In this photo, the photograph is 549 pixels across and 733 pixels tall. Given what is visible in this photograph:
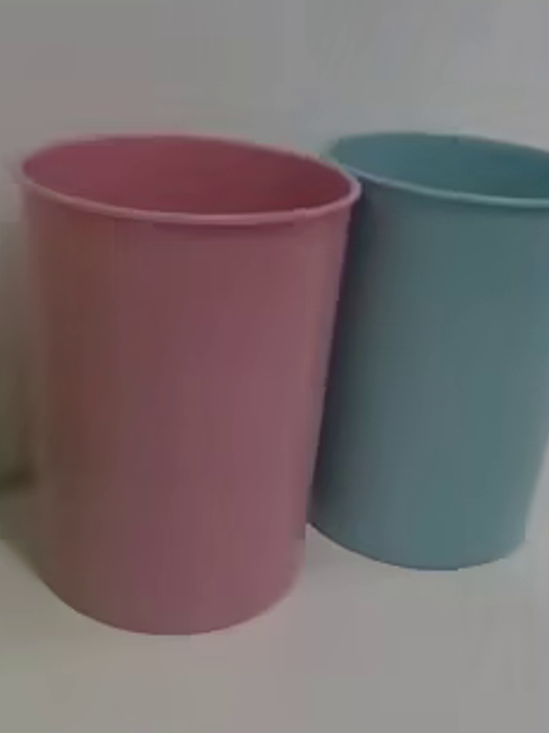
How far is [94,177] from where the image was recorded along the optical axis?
0.50m

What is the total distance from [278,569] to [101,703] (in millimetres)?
116

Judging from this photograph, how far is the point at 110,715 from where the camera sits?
0.43 meters

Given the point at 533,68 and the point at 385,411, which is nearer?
the point at 385,411

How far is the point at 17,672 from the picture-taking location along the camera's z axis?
448mm

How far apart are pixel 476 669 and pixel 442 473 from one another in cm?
10.6

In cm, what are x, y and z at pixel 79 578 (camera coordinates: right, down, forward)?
(-10.1, 11.0, 48.1)

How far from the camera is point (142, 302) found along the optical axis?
1.307ft

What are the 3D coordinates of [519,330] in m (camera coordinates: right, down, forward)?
(0.127, -0.018, 0.488)

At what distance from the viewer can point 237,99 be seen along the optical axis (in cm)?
56.8

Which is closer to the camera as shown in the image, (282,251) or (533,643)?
(282,251)

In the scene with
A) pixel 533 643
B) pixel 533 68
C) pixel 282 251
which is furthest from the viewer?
pixel 533 68

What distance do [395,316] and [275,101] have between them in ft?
0.58

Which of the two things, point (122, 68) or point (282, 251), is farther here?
point (122, 68)

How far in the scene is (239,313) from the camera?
40.8cm

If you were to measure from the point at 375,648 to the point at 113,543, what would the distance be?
14.7 centimetres

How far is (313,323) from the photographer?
441 millimetres

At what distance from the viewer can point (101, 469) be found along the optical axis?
0.44 meters

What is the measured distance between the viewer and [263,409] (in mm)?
439

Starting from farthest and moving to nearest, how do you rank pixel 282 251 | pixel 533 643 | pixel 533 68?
pixel 533 68, pixel 533 643, pixel 282 251

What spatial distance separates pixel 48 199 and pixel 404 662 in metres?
0.29

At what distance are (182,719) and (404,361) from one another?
0.21 m

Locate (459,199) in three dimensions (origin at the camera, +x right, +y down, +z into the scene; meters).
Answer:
(0.089, -0.080, 0.454)
